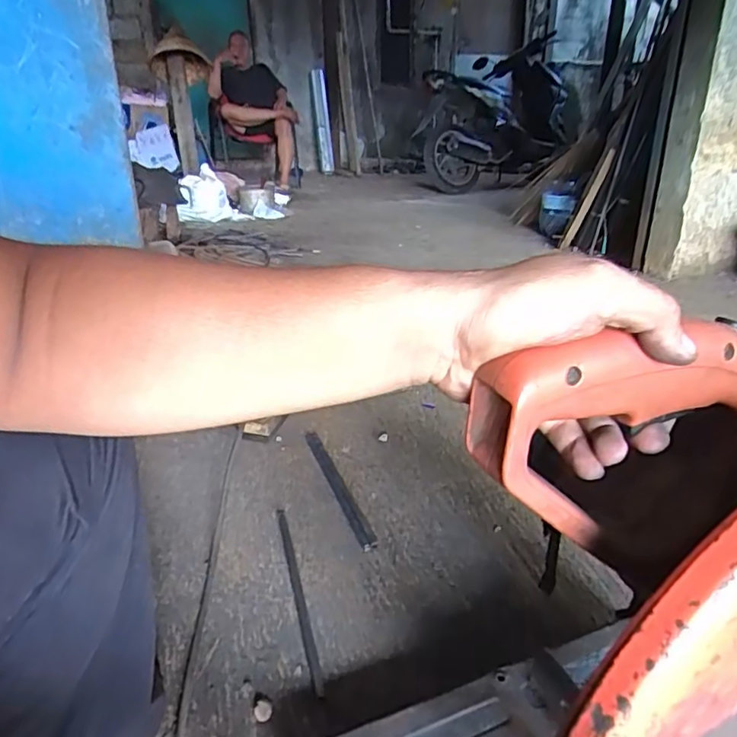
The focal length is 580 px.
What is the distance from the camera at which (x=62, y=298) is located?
28.0 centimetres

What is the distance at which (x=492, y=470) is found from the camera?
0.263 m

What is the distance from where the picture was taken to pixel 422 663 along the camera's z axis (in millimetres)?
665

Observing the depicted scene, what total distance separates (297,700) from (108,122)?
1301mm

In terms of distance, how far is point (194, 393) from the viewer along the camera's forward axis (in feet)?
0.920

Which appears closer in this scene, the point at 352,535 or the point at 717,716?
the point at 717,716

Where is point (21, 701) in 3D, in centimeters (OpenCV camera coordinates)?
(-23.7, 22.8, 39.6)

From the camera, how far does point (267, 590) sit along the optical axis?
0.757 m

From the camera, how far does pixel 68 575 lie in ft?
1.239

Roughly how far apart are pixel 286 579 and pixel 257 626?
0.260 ft

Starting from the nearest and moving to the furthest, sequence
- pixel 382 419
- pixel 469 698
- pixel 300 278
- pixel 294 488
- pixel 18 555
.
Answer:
pixel 300 278
pixel 18 555
pixel 469 698
pixel 294 488
pixel 382 419

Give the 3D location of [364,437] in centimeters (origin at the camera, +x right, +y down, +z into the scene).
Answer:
(-0.8, 12.5, 105.2)

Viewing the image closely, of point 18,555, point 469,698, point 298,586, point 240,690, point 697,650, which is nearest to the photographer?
point 697,650

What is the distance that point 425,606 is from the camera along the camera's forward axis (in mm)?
739

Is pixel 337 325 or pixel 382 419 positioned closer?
pixel 337 325

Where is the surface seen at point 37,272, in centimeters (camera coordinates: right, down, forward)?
(-16.3, -4.7, 28.4)

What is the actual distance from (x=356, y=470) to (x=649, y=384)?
0.747 metres

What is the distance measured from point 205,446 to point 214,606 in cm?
34.9

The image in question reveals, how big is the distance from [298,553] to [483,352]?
0.635 metres

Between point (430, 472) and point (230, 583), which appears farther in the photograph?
point (430, 472)

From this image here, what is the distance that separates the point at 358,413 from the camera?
44.40 inches

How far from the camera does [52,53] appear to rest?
126.6 cm

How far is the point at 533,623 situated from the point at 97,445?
57.0 cm
